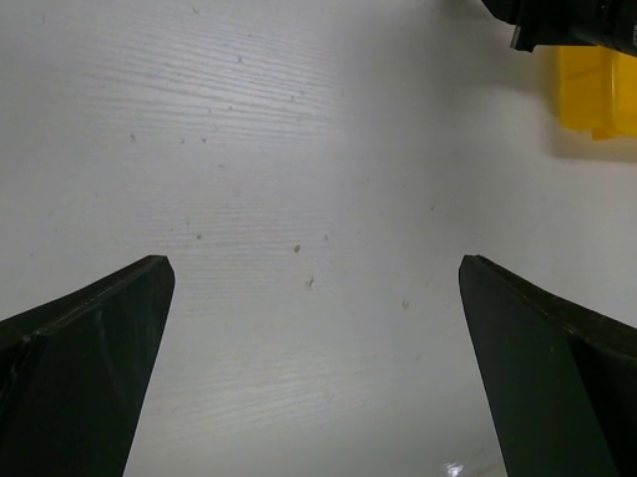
What forward advance puts the fingertips level with the yellow bin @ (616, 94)?
The forward distance from the fingertips along the tool axis to the yellow bin is 28.2 cm.
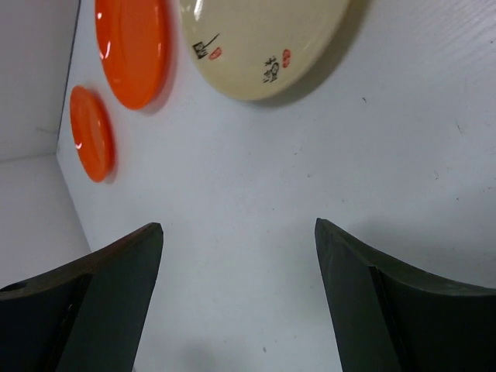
What forward advance puts the fingertips level with the cream plate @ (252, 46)?
The forward distance from the fingertips along the tool axis to the cream plate is 13.1 cm.
